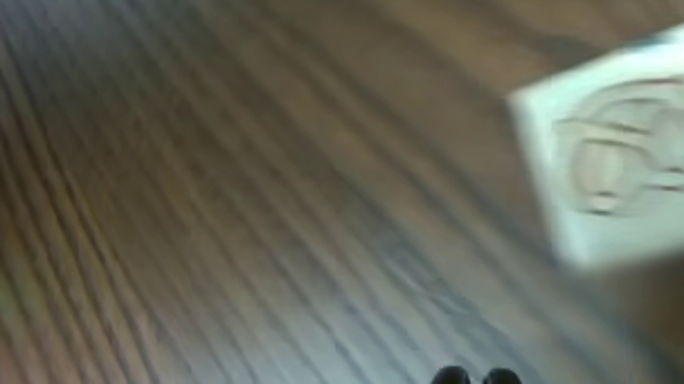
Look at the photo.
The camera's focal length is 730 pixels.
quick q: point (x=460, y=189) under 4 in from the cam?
Nope
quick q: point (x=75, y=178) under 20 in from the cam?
Yep
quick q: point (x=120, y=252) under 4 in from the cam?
Nope
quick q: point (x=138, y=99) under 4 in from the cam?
Nope
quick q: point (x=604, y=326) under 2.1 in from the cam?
Nope
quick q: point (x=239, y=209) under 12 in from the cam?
Yep
